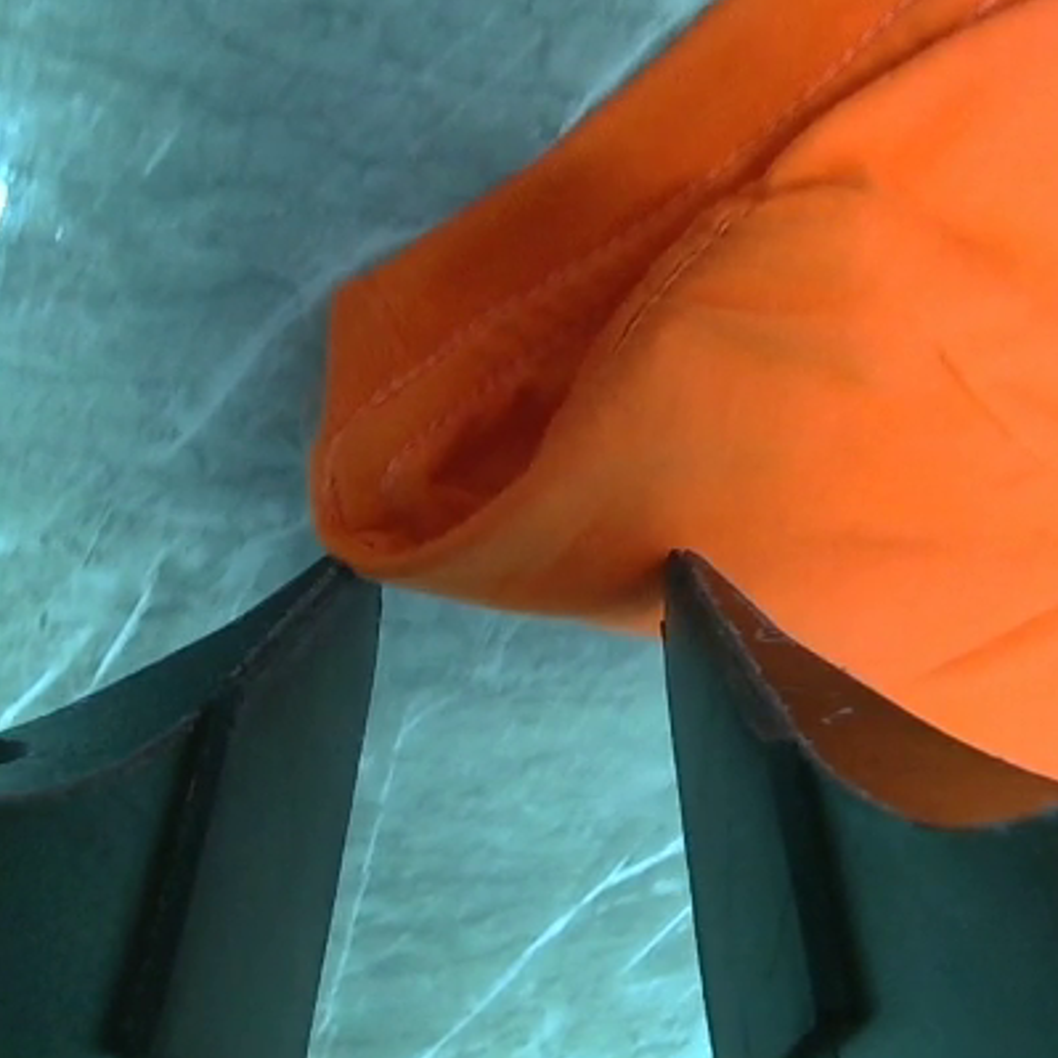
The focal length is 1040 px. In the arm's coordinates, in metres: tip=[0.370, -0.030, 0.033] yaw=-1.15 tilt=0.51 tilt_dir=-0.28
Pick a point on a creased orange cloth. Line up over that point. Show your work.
Creased orange cloth: pixel (969, 295)
Where the gripper would land: (508, 549)
Error right in the picture ≈ 0.083 m
Error up in the picture ≈ 0.028 m
Picture right, in the arm's axes = (cos(yaw), sin(yaw)) = (cos(-1.15), sin(-1.15)) = (0.408, -0.913)
Picture up, in the arm's axes = (-sin(yaw), cos(yaw)) = (0.913, 0.408)
Move = error right × picture right + error up × picture up = 0.083 × (0.408, -0.913) + 0.028 × (0.913, 0.408) = (0.059, -0.064) m
Goal = tip + move = (0.370, -0.030) + (0.059, -0.064) = (0.429, -0.094) m
Distance to move = √(0.059² + (-0.064)²) = 0.087 m
Lined up before the move (within 0.02 m)? 0.087 ≥ 0.02, so no
